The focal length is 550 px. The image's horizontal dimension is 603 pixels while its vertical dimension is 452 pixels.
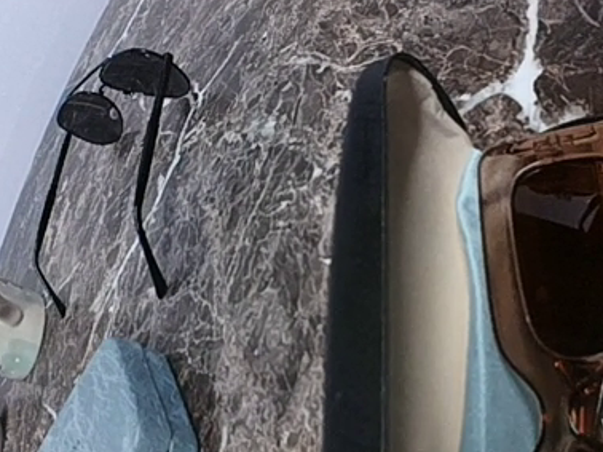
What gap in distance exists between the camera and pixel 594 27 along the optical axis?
0.163 meters

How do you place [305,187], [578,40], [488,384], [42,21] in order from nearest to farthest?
[488,384]
[578,40]
[305,187]
[42,21]

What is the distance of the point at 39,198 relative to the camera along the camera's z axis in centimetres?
53.0

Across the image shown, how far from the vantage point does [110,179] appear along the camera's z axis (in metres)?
0.397

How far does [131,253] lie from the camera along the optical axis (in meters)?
0.327

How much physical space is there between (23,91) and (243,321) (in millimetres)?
548

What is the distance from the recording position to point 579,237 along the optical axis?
11.7 centimetres

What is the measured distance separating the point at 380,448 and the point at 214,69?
0.305 m

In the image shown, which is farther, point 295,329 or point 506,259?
point 295,329

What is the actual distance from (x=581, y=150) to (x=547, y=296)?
0.129 feet

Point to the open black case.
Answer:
(405, 286)

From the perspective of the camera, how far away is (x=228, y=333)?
23.4 cm

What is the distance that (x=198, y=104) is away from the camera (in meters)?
0.337

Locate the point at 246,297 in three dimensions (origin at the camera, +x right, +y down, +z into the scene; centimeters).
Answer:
(-2.4, 3.1, 23.4)

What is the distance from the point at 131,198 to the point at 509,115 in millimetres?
260

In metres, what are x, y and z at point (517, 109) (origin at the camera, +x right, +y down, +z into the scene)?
(0.073, -0.041, 0.175)

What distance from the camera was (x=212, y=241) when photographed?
268 millimetres

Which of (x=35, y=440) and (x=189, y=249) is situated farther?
(x=35, y=440)

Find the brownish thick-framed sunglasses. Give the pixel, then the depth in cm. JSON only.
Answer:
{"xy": [586, 350], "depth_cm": 10.6}
